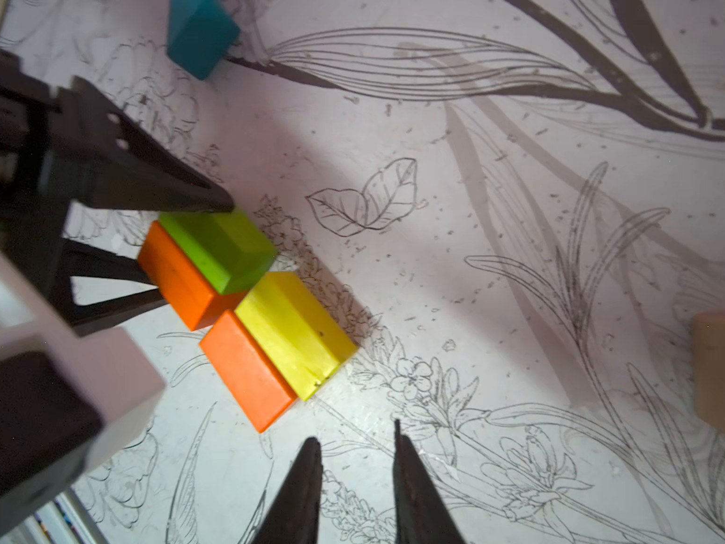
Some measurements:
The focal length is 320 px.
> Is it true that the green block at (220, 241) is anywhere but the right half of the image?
yes
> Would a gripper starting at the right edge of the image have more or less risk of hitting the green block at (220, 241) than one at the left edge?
less
